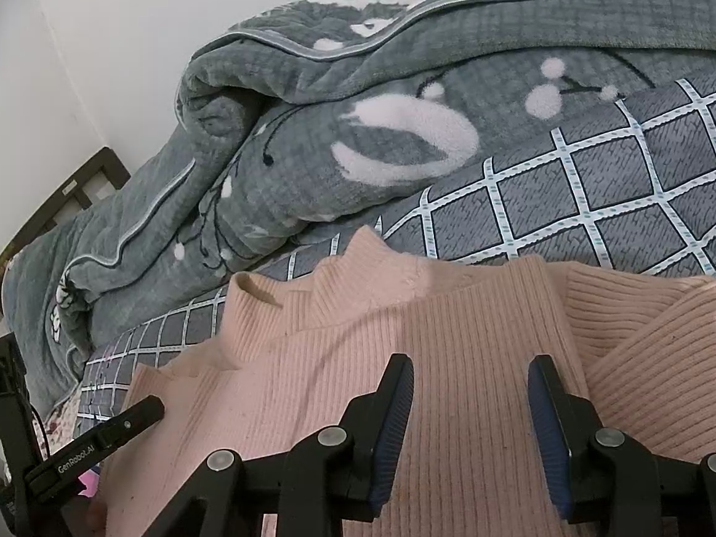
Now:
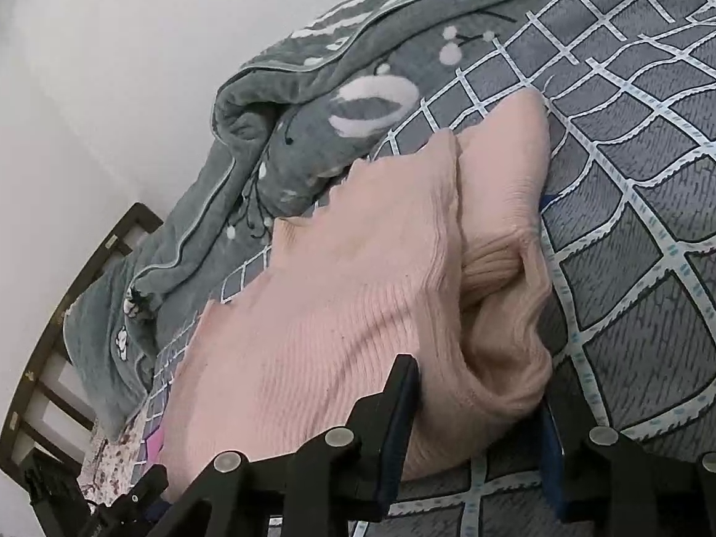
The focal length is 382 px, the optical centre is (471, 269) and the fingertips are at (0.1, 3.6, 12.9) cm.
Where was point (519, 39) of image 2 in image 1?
[670, 126]
